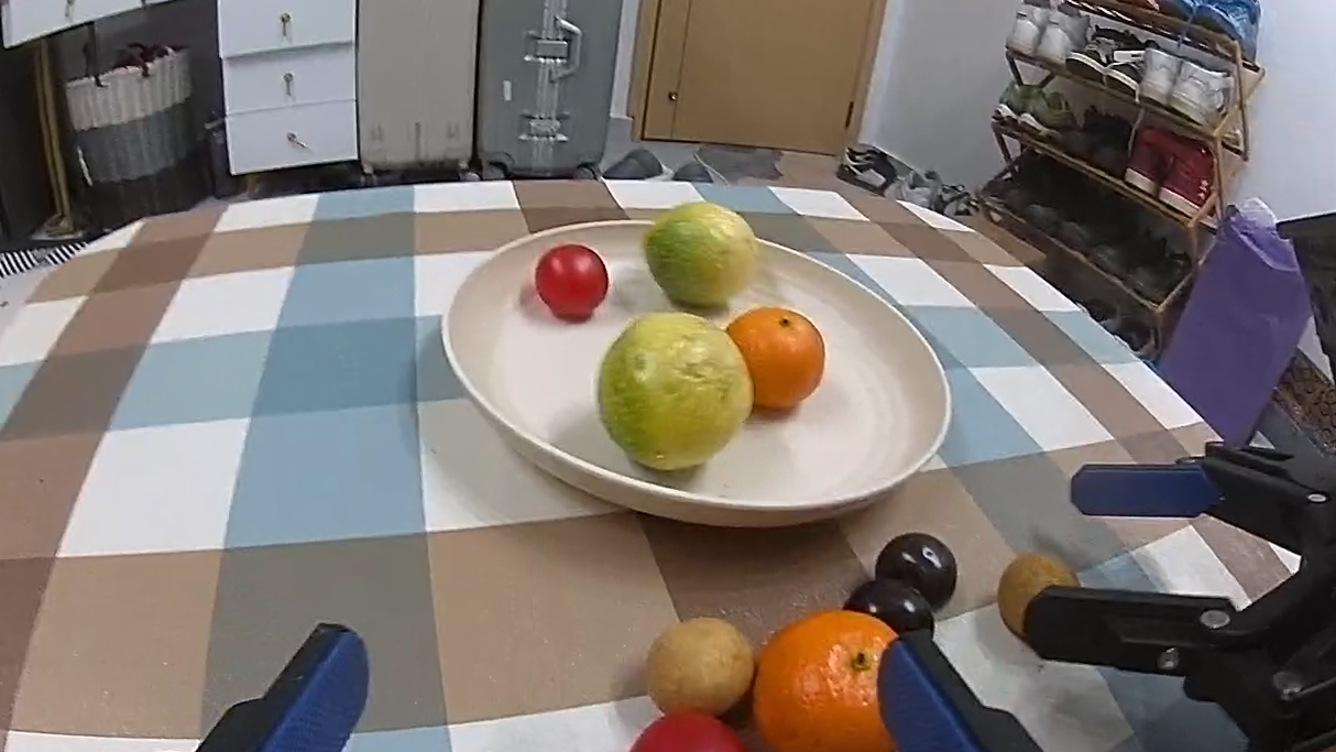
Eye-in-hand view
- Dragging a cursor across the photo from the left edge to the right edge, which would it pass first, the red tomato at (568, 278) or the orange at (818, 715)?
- the red tomato
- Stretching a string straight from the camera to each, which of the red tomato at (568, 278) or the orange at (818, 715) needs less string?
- the orange
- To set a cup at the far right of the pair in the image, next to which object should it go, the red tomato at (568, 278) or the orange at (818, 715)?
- the orange
